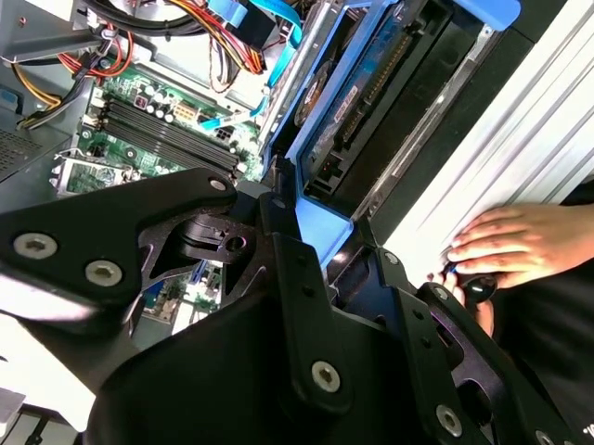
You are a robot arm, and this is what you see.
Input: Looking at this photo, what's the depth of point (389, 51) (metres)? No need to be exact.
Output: 0.12 metres.
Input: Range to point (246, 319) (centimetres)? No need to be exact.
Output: 8 centimetres.
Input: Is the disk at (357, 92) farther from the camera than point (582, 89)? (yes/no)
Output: No.
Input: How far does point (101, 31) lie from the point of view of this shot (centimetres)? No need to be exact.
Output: 28 centimetres.
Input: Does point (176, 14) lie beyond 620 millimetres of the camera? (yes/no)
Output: No.
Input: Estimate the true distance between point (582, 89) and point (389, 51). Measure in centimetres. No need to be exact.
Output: 37 centimetres.
